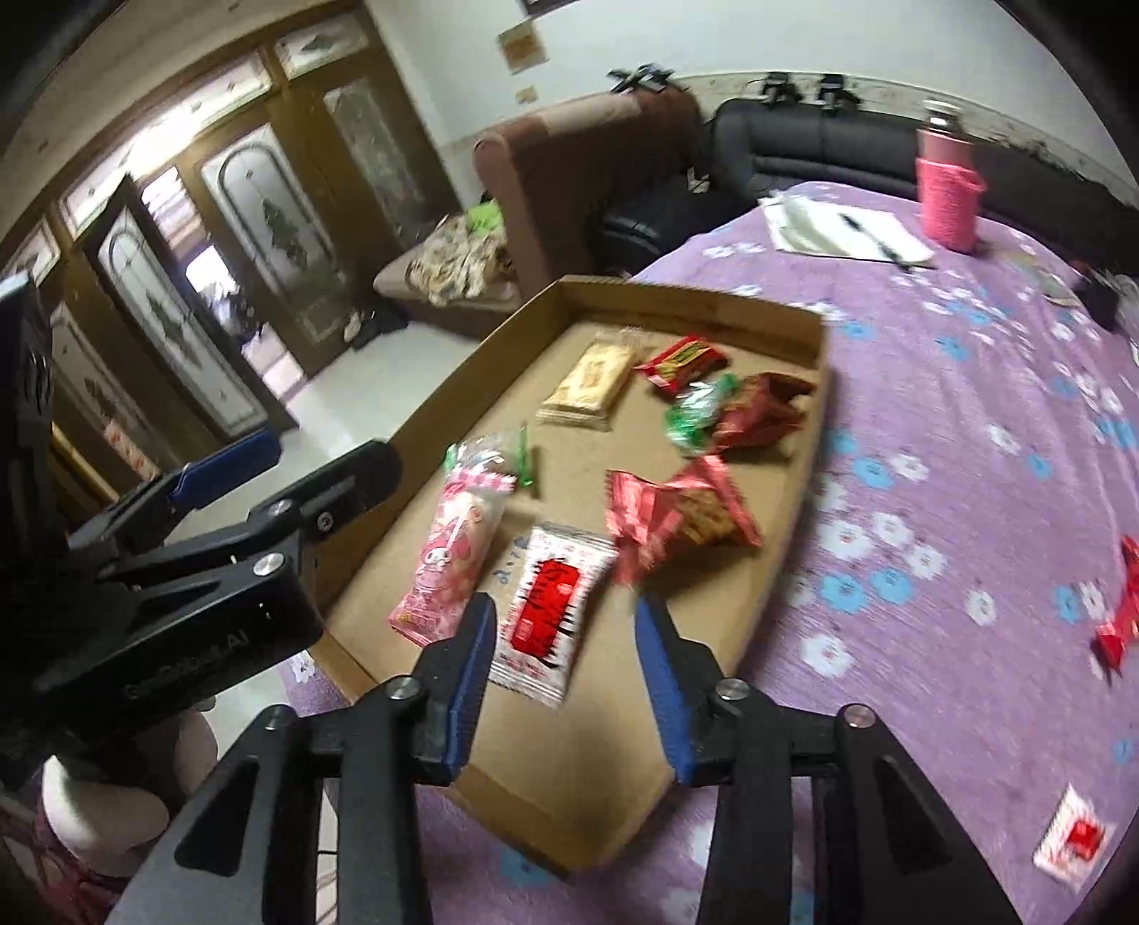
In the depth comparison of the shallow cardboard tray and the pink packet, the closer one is the pink packet.
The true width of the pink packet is 29 millimetres.
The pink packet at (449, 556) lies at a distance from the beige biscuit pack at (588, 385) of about 133 millimetres.
